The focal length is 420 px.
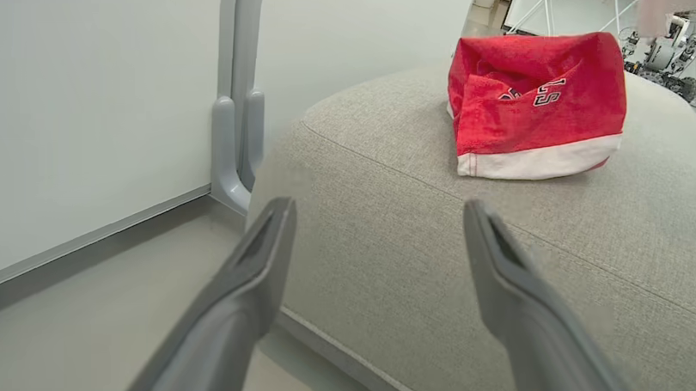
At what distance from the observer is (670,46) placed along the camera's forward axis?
2492mm

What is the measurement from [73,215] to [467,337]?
20.10 inches

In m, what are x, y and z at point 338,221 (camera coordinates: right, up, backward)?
(-0.009, -0.025, -0.409)

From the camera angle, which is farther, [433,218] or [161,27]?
[161,27]

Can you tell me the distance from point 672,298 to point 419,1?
95.2 centimetres

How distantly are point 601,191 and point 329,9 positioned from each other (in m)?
0.605

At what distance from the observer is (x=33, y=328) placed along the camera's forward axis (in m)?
0.539

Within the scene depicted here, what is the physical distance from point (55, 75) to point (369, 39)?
647mm

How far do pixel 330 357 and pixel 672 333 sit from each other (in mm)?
346

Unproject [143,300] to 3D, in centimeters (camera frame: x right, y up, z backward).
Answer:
(-29.2, -15.0, -60.9)

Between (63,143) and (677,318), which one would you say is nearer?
(677,318)

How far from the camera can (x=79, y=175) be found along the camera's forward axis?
54.0 centimetres

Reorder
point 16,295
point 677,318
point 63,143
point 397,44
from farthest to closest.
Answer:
point 397,44 → point 16,295 → point 63,143 → point 677,318

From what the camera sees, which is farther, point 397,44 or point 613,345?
point 397,44

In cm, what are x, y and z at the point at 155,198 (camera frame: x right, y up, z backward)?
(-29.6, -0.4, -65.8)

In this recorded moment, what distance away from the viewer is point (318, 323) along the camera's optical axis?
47.2 centimetres

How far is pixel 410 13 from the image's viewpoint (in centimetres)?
104.3

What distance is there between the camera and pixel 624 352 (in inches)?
12.19

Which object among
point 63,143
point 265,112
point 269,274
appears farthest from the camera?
point 265,112

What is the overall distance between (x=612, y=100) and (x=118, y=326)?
632 millimetres

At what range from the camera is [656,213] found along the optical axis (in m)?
0.360

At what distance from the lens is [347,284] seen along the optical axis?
16.64 inches

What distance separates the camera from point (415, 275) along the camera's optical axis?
37.7 centimetres
